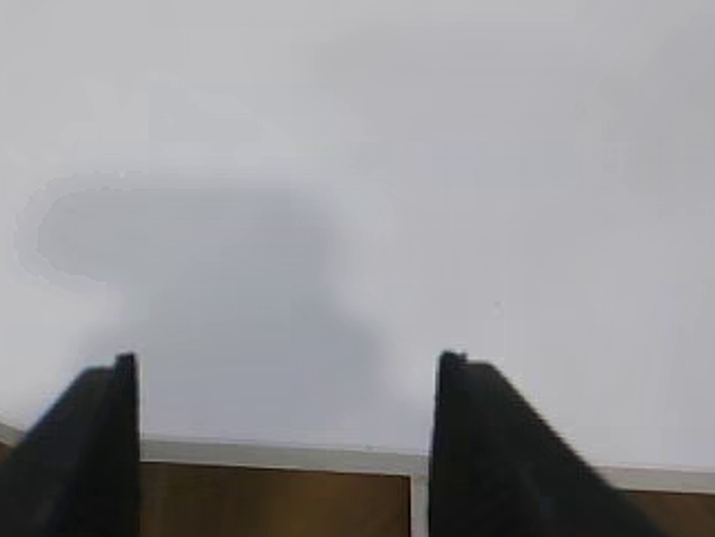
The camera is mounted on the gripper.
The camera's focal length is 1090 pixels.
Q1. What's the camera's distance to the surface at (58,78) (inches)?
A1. 15.3 in

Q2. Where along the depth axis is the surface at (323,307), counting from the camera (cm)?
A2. 35.3 cm

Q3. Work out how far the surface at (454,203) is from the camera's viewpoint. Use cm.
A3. 38.4 cm

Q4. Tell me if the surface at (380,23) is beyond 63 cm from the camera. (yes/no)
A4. No

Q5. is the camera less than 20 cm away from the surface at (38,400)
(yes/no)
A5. No

